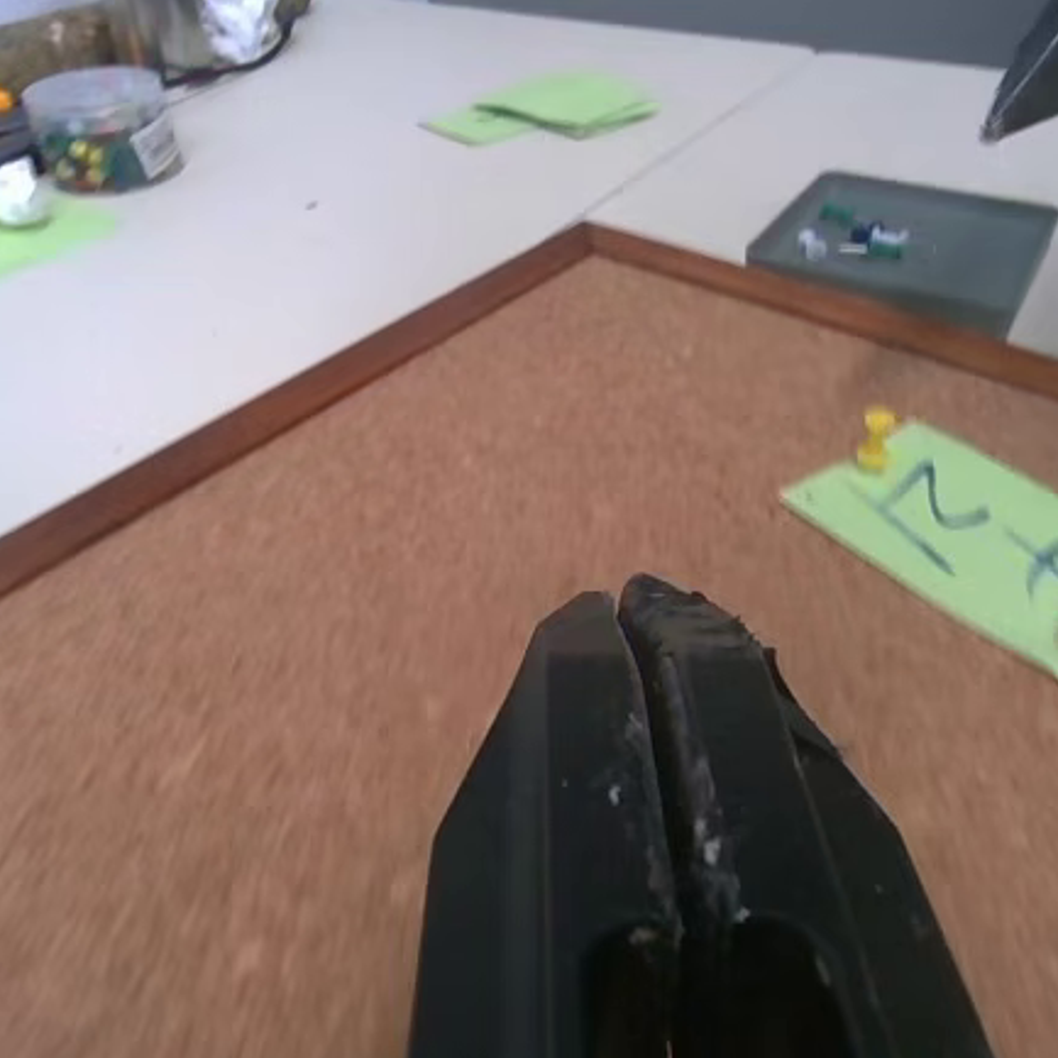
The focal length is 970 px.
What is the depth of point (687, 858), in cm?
6.2
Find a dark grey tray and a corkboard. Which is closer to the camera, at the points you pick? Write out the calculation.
Dark grey tray: pixel (966, 269), depth ≈ 32.9 cm
Corkboard: pixel (96, 851), depth ≈ 16.4 cm
Comparison: 16.4 < 32.9
Closer: corkboard
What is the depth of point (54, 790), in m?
0.174
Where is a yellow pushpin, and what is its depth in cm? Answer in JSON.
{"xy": [873, 458], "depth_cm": 23.8}
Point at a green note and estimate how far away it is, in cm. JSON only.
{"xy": [966, 531], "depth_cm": 21.7}
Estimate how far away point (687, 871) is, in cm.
6.1
